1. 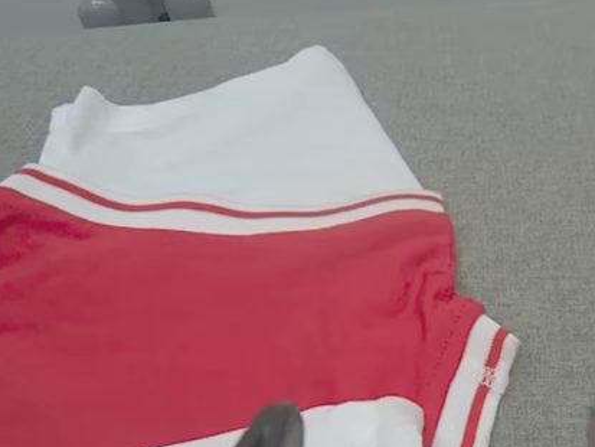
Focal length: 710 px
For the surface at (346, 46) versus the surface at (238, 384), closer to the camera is the surface at (238, 384).
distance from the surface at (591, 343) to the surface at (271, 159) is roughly 0.14 m
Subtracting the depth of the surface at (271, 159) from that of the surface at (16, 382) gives -0.05 m.
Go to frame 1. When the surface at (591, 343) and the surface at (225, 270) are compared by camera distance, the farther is the surface at (225, 270).
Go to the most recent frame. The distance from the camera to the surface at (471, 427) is 0.18 m.
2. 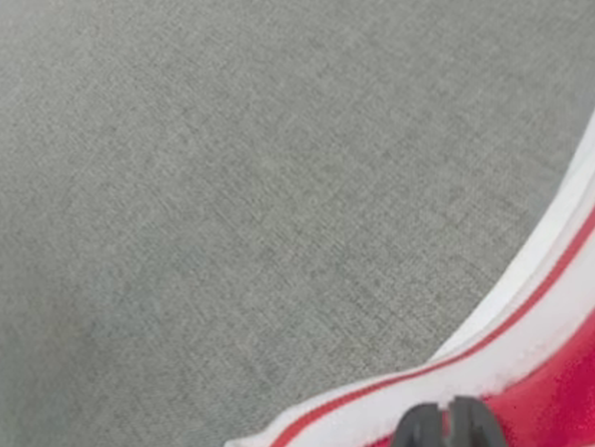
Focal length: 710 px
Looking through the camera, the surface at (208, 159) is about 0.21 m away.
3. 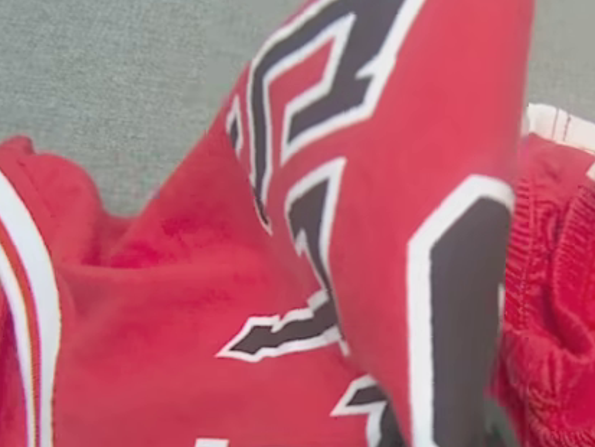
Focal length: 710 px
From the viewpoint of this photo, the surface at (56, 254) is 0.21 m away.
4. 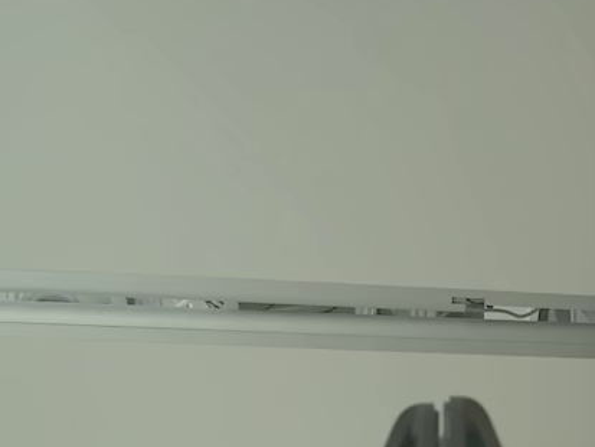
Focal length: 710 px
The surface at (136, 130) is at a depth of 0.50 m.
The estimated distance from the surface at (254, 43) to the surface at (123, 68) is 0.08 m.
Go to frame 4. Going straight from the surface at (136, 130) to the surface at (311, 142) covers 0.11 m.
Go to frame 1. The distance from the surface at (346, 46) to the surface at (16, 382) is 0.20 m.
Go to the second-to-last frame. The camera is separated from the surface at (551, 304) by 0.20 m.
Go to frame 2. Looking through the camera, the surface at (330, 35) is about 0.22 m away.
